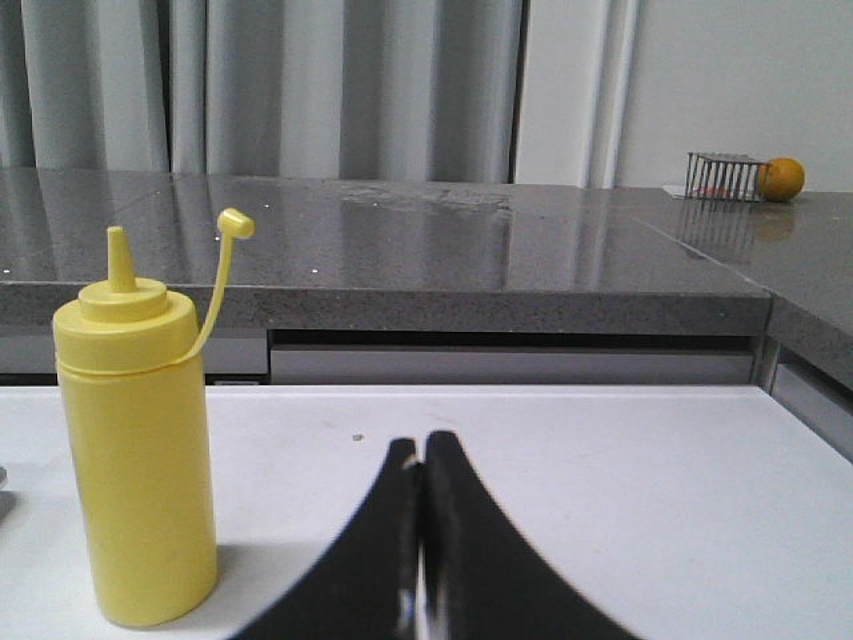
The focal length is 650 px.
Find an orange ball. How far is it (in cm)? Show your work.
Location: (783, 180)
Endpoints: (759, 180), (805, 180)
Apparent size = 805 - 759 = 46 px
Actual size ≈ 7.1 cm
Distance from the camera = focal length · actual size / apparent size = 650 · 7.1 / 46 = 100.3 cm
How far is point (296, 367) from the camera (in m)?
0.61
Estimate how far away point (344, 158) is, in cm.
114.1
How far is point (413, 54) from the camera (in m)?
1.11
